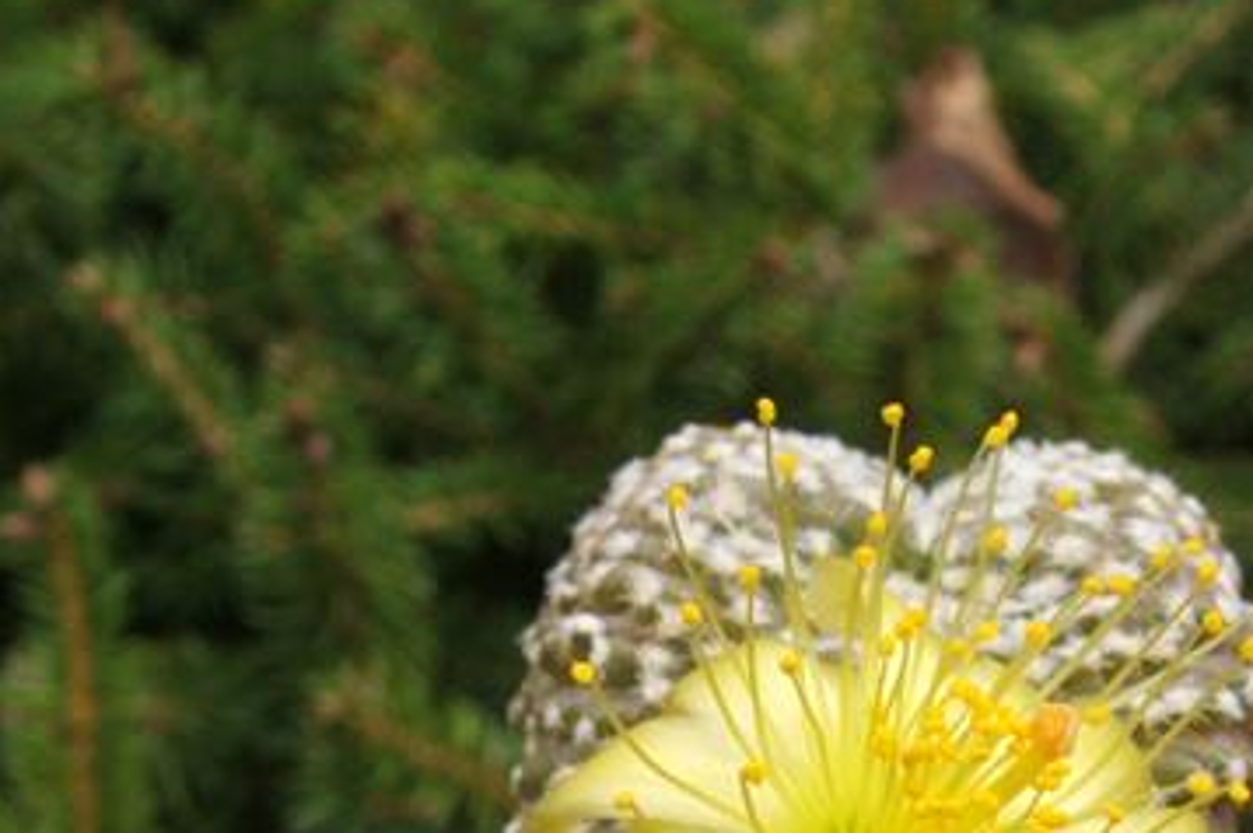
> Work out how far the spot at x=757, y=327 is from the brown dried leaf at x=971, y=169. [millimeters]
32
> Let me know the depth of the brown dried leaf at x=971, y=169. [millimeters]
287
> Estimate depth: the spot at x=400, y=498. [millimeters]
267
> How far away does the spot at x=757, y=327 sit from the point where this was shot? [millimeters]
263
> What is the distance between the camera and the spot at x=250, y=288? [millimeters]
285
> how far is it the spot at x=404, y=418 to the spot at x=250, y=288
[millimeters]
15
